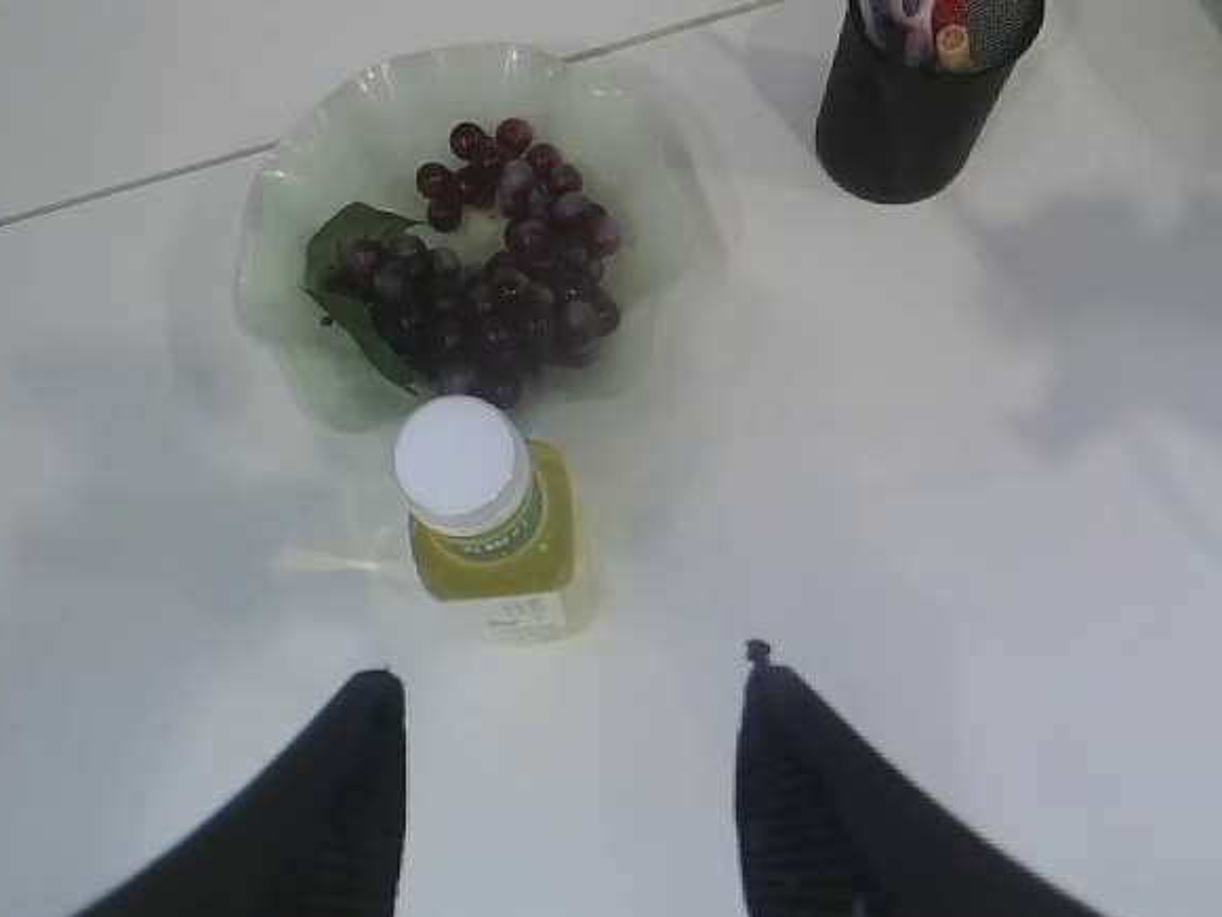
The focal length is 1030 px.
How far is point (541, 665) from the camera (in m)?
0.487
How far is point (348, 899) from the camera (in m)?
0.094
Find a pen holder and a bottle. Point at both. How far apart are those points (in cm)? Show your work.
Pen holder: pixel (897, 127), depth ≈ 48.6 cm
Bottle: pixel (495, 545), depth ≈ 33.5 cm
Offset across the image ≈ 25.7 cm
Depth offset = 48.6 - 33.5 = 15.1 cm
Distance = √(offset across the image² + depth offset²) = √(25.7² + 15.1²) = 29.8 cm
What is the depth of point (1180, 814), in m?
0.442
